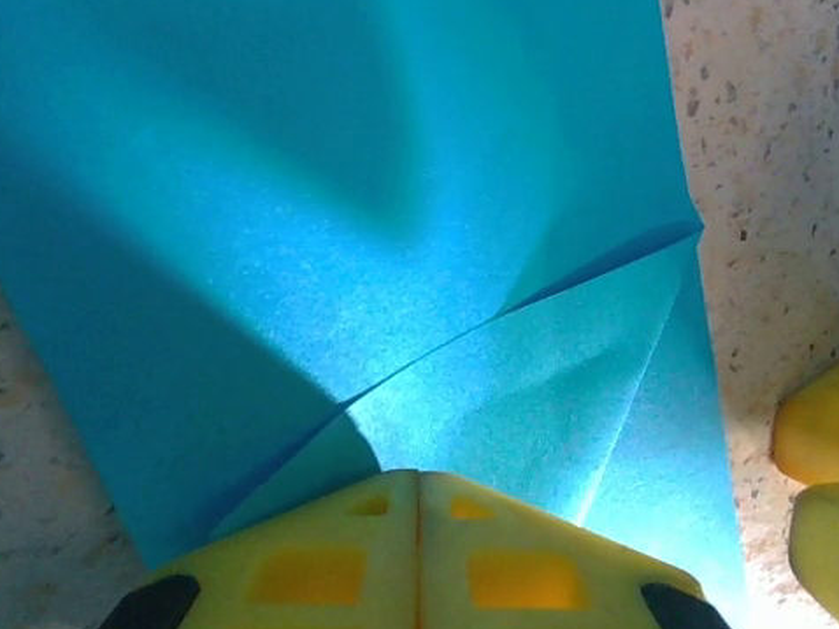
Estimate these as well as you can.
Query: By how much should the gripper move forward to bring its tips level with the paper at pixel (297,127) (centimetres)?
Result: 1.1
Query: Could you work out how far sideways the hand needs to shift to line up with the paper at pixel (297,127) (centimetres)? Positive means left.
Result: 1.5
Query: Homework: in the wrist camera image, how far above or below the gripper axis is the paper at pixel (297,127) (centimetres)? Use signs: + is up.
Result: 5.0
